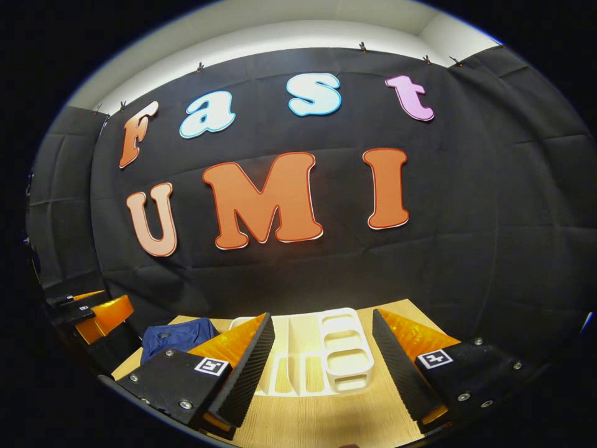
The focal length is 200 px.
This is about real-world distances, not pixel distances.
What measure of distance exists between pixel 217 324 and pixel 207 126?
0.903m

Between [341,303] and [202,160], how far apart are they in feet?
2.588

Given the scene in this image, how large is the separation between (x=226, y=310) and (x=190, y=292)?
169mm

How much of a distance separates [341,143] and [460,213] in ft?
2.024

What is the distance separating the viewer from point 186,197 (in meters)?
0.613

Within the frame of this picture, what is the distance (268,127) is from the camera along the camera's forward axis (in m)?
0.594

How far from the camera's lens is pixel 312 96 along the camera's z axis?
58.0cm

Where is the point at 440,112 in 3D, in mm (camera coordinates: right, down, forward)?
(623, -585, 581)

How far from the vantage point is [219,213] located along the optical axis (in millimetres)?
618

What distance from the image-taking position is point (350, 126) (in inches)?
23.51

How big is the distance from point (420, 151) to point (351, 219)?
1.384 feet

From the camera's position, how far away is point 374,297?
709mm

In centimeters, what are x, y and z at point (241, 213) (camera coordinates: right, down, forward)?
(-18.4, -4.0, 62.1)

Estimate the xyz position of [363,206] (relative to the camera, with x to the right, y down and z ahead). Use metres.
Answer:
(0.218, -0.069, 0.642)

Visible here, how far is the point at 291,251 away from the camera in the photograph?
660mm

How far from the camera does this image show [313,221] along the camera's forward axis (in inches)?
25.09

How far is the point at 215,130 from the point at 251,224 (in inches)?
15.90

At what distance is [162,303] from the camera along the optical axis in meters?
0.654
